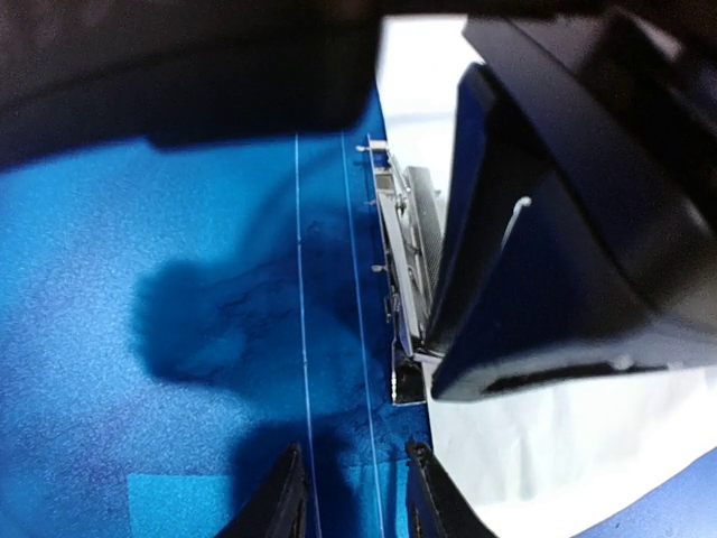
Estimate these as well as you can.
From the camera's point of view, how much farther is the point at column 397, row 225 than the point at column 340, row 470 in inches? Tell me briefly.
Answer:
1.3 inches more distance.
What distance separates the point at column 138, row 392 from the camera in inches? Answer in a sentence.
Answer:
It's about 3.6 inches away.
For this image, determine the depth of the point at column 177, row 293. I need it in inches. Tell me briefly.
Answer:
4.2 inches.
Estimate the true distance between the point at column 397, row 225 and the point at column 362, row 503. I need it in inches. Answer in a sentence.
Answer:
My estimate is 3.6 inches.
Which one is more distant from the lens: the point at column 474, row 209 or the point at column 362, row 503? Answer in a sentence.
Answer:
The point at column 362, row 503 is farther.
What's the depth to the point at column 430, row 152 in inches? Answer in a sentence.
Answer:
The depth is 6.1 inches.
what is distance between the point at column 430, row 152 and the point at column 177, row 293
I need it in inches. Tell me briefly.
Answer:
About 4.4 inches apart.
